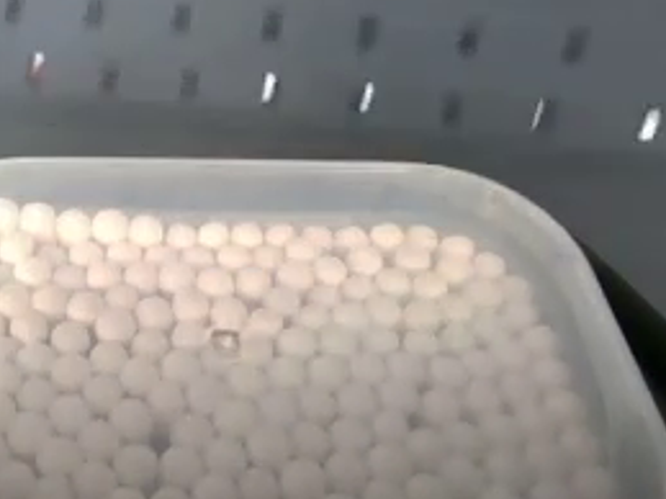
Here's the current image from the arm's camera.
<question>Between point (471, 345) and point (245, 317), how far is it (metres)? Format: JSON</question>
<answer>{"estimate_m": 0.024}</answer>
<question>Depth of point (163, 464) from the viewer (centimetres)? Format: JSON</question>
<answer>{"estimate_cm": 8.2}</answer>
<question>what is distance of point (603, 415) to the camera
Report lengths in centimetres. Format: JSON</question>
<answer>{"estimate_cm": 9.4}</answer>
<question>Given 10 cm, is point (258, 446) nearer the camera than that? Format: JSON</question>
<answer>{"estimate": true}</answer>
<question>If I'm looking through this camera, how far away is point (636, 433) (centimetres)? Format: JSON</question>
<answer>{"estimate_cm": 9.1}</answer>
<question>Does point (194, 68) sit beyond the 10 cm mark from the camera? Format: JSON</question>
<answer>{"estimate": true}</answer>
